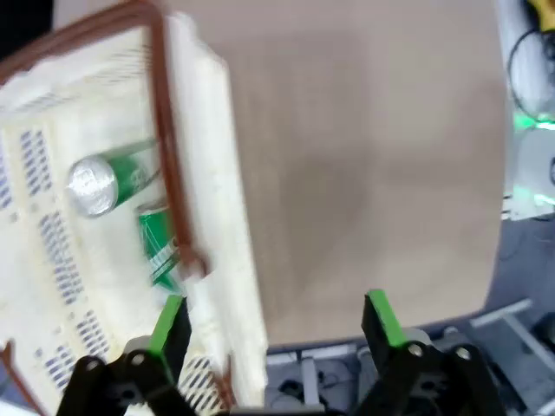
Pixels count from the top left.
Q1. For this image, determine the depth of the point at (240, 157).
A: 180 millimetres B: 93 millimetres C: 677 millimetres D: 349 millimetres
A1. D: 349 millimetres

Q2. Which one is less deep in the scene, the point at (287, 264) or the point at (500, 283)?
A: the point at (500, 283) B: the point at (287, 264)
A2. B: the point at (287, 264)

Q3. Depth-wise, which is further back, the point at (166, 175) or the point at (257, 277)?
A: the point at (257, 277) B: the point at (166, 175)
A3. A: the point at (257, 277)

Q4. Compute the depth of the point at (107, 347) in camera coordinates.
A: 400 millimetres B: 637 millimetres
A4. A: 400 millimetres

